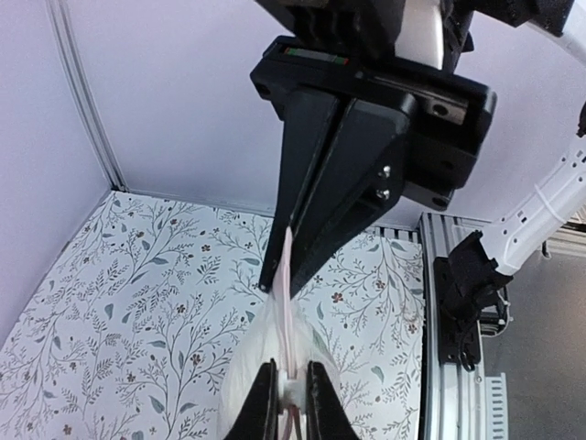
<question>Please report the distance between the lens and the spot at pixel [338, 23]. Use cm. Tell me briefly.</question>
<answer>Depth: 6.9 cm.</answer>
<question>How far is the spot at pixel [516, 226] to the spot at pixel [338, 23]? Use cm. Tell me briefly.</question>
<answer>35.7 cm or so.</answer>
<question>Between the spot at pixel [145, 71] and the spot at pixel [24, 264], how far is it? Use cm. Tell me briefly.</question>
<answer>Looks like 44.6 cm.</answer>
<question>Could you estimate how far the spot at pixel [448, 159] is from the camera? Use cm. Tell me briefly.</question>
<answer>11.2 cm from the camera.</answer>
<question>For the log: distance between the spot at pixel [95, 76] and the spot at pixel [29, 311]? Use cm. Tell me briefly.</question>
<answer>roughly 49.0 cm</answer>
<question>Would the spot at pixel [516, 226] be farther from the viewpoint than the spot at pixel [29, 311]?</question>
<answer>No</answer>
